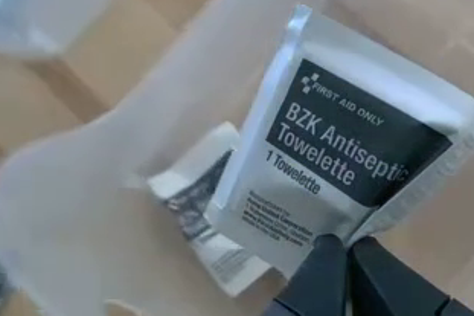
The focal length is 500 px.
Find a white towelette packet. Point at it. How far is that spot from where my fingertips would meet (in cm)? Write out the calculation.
Where the fingertips would meet: at (357, 264), depth ~ 10.9 cm
White towelette packet: at (349, 150), depth ~ 10.5 cm
Forward = object depth - fingertip depth = 10.5 - 10.9 = -0.4 cm
Right of the fingertips ~ -0.2 cm
Down from the fingertips ~ -2.5 cm
Distance = sqrt(forward**2 + right**2 + down**2) = sqrt((-0.4)**2 + (-0.2)**2 + (-2.5)**2) = 2.5 cm
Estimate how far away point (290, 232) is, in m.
0.114
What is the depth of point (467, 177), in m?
0.202
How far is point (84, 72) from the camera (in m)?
0.215
